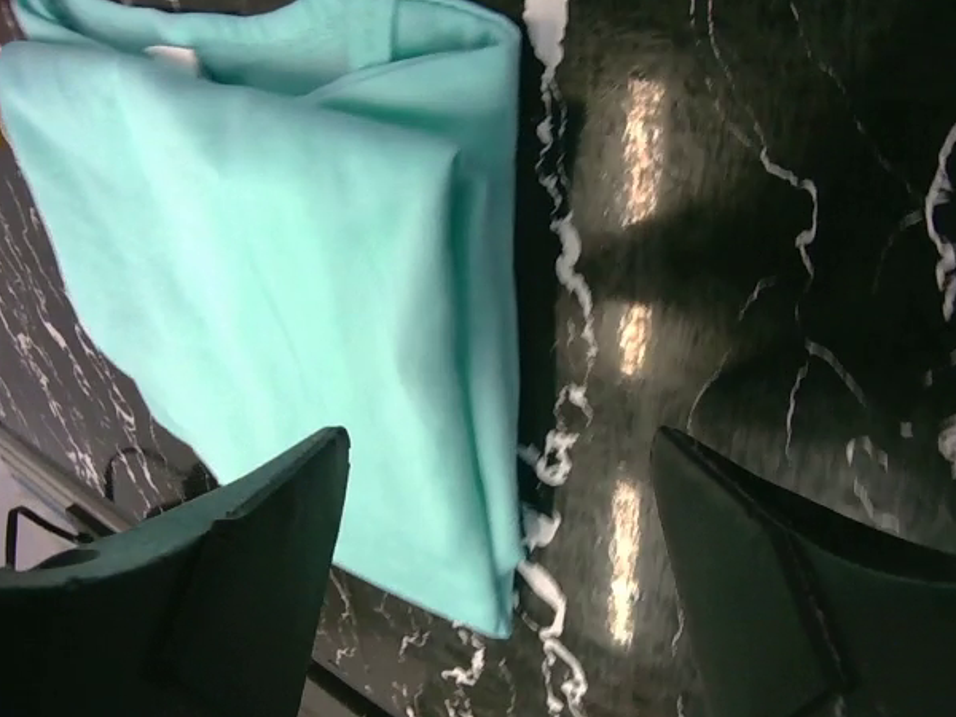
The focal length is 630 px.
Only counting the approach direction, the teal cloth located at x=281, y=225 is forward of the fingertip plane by 6 centimetres.
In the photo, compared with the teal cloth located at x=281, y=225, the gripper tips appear lower.
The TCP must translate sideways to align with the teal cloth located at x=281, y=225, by 6 centimetres to the left.
